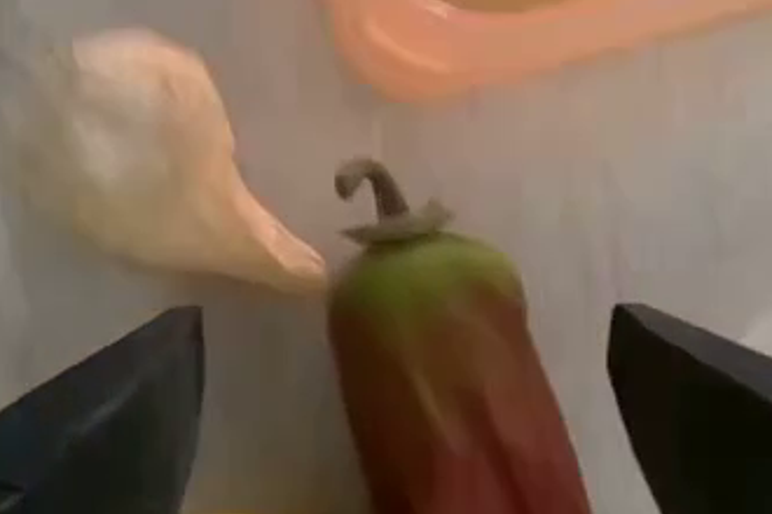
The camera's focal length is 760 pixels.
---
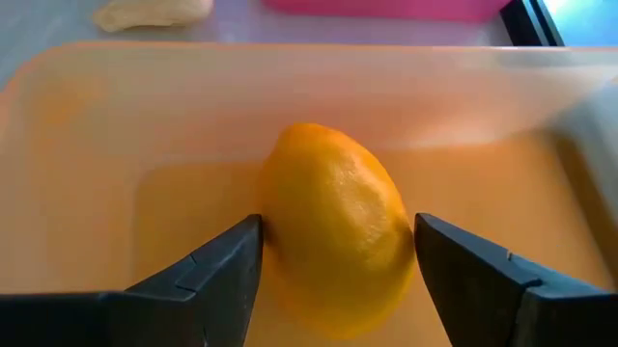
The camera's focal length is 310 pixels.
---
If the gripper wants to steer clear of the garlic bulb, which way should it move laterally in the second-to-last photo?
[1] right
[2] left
1
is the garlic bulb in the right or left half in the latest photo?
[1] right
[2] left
2
